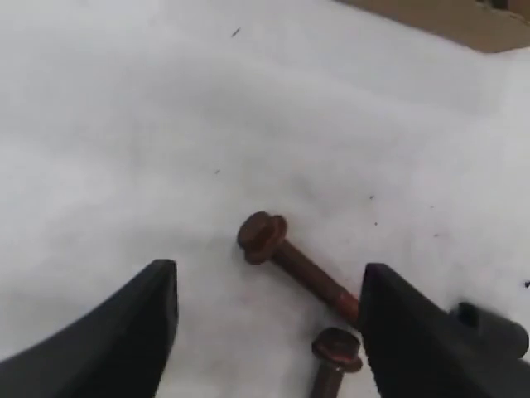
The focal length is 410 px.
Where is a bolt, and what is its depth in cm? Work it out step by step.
Pixel: (335, 347)
Edge pixels: (321, 362), (362, 364)
Apparent size = √((362 − 321)² + (364 − 362)²) = 41 px
Real size ≈ 1.6 cm
Depth = focal length × real size ÷ apparent size = 410 × 1.6 ÷ 41 = 16.0 cm
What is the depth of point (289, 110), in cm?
16.2
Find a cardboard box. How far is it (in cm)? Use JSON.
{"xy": [495, 25], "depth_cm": 15.5}
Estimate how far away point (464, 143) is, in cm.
18.9
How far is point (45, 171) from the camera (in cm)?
13.6
